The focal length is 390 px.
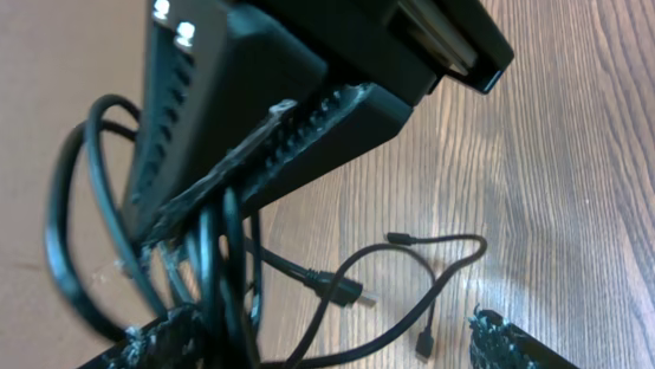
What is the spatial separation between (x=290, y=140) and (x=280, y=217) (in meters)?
0.44

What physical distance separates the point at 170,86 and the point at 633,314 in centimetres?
35.7

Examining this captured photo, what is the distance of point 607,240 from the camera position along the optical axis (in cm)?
31.3

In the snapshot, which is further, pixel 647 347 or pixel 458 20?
pixel 647 347

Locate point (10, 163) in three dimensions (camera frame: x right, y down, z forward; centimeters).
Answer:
(-33.8, -2.2, 41.9)

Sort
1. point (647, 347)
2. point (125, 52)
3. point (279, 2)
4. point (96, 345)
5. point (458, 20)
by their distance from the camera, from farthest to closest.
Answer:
point (125, 52) > point (96, 345) > point (647, 347) > point (458, 20) > point (279, 2)

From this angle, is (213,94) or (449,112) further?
(449,112)

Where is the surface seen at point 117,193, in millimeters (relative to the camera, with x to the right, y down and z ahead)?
(-274, 12, 510)

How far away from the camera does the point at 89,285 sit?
47.4cm

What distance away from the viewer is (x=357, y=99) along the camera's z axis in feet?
0.26

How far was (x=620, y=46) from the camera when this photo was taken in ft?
1.21

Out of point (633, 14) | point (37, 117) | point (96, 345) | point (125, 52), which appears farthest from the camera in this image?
point (125, 52)

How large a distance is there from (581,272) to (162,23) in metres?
0.35

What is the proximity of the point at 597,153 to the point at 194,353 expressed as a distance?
0.38 m

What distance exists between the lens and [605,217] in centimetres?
32.0

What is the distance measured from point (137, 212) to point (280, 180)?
0.04 meters

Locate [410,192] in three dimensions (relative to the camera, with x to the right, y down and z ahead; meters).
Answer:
(0.094, 0.009, 0.430)

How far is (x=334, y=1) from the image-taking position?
2.55 inches

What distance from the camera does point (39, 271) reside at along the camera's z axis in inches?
17.03

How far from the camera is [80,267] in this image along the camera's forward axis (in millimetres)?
469

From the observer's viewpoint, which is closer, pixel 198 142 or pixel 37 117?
pixel 198 142

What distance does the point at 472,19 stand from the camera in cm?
8.4

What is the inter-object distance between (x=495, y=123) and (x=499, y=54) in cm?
34.4
